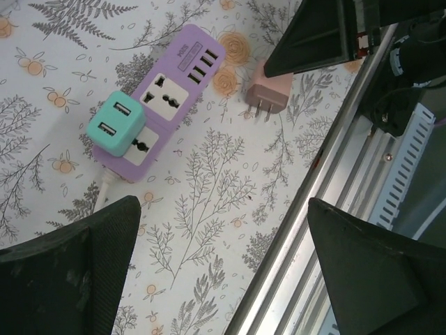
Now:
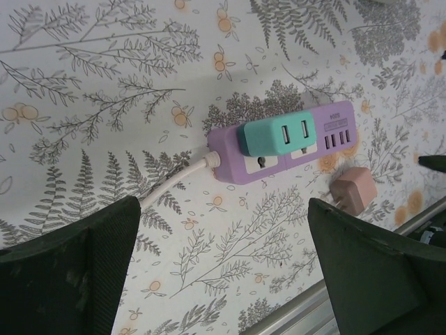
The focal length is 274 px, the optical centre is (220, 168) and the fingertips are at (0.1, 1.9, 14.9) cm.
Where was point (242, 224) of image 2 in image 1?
[186, 196]
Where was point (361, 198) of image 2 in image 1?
[277, 91]
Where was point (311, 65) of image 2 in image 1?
[139, 22]
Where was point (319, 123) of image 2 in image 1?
[171, 70]
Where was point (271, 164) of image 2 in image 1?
[153, 140]
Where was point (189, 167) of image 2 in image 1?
[99, 194]
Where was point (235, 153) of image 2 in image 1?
[113, 161]
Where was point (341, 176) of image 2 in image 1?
[250, 83]
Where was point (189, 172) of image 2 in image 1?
[101, 198]
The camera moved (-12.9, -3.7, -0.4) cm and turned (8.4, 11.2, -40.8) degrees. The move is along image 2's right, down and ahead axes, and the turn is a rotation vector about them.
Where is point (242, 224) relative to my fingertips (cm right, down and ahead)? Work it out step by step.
Same point in image 1: (186, 196)
Lens distortion: small
With the camera's turn undone = (186, 196) rotated by (-8.4, -11.2, 40.8) degrees = (108, 186)
Shift in x = 108 - 242 = -134 px
Pixels from centre = 108 - 220 = -112 px
Depth = (focal length · move right - pixels from centre · move ahead) / shift = (274 · (-12.9) - (-112) · (-0.4)) / (-134) = (-3534.6 - 44.8) / (-134) = -3579.4 / (-134) = 26.7 cm
Right of the camera = (x - centre x) · depth / focal length = (242 - 220) · 26.7 / 274 = 2.1 cm
Down from the camera = (y - centre y) · depth / focal length = (224 - 168) · 26.7 / 274 = 5.5 cm
From the fingertips = (right, down, depth) - fingertips = (2.1, 5.5, 26.7) - (0.1, 1.9, 14.9) = (2.0, 3.6, 11.8) cm
Is that point where the fingertips would close? no
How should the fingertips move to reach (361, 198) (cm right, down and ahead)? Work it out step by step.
Same point in image 1: (277, 91)
Lens distortion: small
With the camera's turn undone = (277, 91) rotated by (-8.4, -11.2, 40.8) degrees = (247, 166)
Shift in x = 247 - 361 = -114 px
Pixels from centre = 247 - 220 = 27 px
Depth = (focal length · move right - pixels from centre · move ahead) / shift = (274 · (-12.9) - 27 · (-0.4)) / (-114) = (-3534.6 - (-10.8)) / (-114) = -3523.8 / (-114) = 30.9 cm
Right of the camera ≈ 16.1 cm
Down from the camera ≈ 3.5 cm
From the fingertips = (right, down, depth) - fingertips = (16.1, 3.5, 30.9) - (0.1, 1.9, 14.9) = (16.0, 1.6, 16.0) cm
Is that point where the fingertips would close? no
